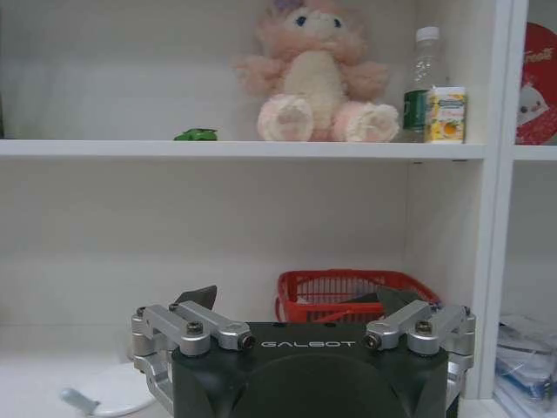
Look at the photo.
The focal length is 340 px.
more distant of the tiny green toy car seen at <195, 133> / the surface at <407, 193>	The surface at <407, 193>
